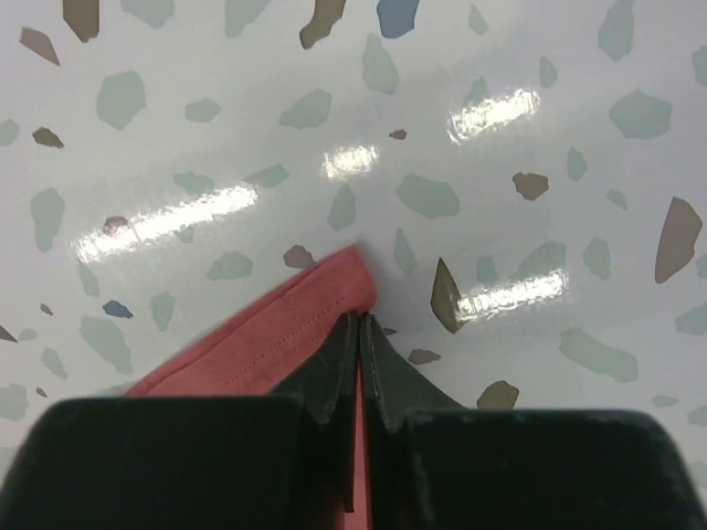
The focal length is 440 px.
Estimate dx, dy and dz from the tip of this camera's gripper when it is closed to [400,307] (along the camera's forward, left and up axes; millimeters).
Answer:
(2, -15, 5)

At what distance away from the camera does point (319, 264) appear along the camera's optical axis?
0.490 ft

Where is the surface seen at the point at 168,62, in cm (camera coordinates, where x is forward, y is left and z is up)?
(13.4, 6.0, 6.5)

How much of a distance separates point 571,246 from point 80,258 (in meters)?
0.171

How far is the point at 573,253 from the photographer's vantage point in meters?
0.142

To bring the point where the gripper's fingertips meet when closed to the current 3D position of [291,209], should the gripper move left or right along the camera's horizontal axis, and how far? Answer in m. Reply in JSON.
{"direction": "left", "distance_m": 0.022}

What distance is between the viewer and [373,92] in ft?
0.433

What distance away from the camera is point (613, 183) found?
0.441 feet

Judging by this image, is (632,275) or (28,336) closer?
(632,275)

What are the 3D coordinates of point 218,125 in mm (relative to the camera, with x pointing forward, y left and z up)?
(138, 46, 47)

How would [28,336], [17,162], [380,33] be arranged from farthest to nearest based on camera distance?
[28,336], [17,162], [380,33]

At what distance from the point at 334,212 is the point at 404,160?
0.028m

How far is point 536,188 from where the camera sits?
13.6 centimetres

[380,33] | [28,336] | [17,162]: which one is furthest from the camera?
[28,336]

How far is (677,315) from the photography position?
0.475ft

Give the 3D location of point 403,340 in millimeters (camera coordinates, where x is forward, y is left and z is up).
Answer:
(155, -15, -25)

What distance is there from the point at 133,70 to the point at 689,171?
176 mm

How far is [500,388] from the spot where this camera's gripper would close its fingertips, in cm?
5.8

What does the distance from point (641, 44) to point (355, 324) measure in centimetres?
11.6

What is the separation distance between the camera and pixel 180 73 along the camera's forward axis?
0.135 metres

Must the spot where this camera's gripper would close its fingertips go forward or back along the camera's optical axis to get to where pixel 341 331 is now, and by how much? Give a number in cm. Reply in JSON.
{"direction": "back", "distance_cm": 2.5}

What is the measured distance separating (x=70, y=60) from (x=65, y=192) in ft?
0.141

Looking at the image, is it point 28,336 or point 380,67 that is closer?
point 380,67

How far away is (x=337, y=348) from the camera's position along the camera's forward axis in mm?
109

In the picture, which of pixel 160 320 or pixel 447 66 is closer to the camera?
pixel 447 66

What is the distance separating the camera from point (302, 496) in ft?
0.139

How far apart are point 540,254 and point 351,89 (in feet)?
0.263
